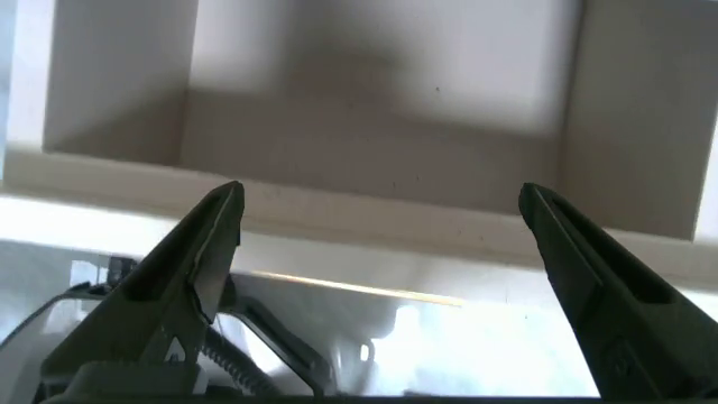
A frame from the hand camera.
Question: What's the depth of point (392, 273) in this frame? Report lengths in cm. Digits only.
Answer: 15.6

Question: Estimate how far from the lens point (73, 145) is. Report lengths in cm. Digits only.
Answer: 19.5

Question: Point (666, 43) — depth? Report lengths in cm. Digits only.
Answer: 19.8

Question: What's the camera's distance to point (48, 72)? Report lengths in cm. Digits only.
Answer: 17.8

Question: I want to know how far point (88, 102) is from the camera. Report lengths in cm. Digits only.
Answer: 20.1

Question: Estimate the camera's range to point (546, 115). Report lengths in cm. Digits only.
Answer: 28.8

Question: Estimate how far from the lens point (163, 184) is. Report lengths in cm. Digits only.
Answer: 16.8

